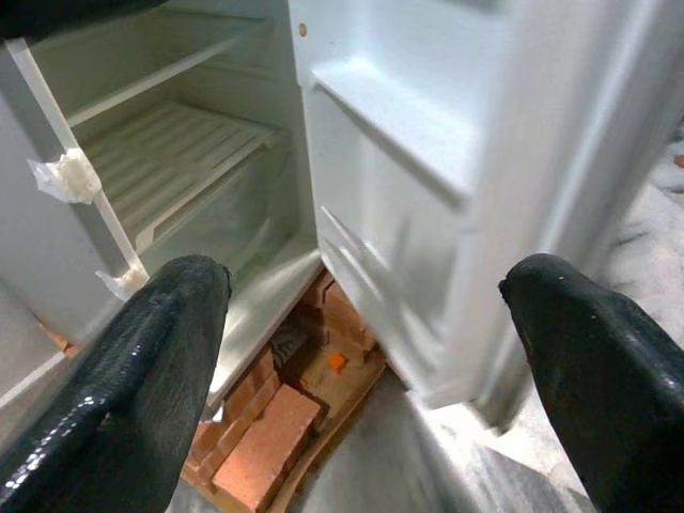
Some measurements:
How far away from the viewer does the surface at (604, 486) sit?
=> 0.071 metres
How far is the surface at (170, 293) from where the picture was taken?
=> 0.074 metres
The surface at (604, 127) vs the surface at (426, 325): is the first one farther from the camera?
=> Nope
